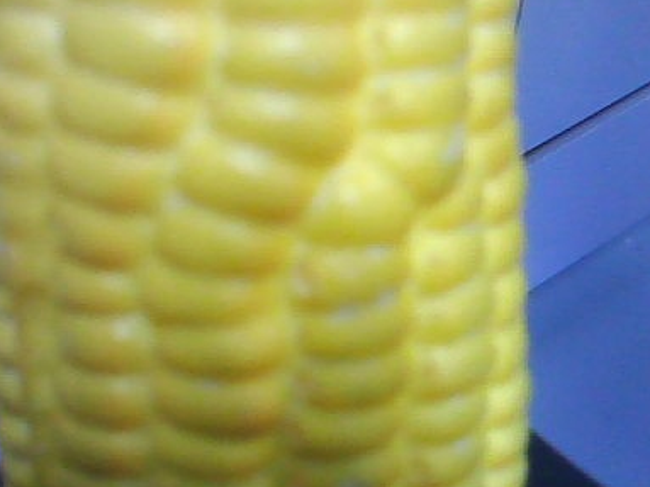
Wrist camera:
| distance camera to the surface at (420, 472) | 7.8 centimetres |
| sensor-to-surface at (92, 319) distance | 7.0 centimetres |
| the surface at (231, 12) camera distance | 6.2 centimetres |
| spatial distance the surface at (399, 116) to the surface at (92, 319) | 3.1 centimetres |
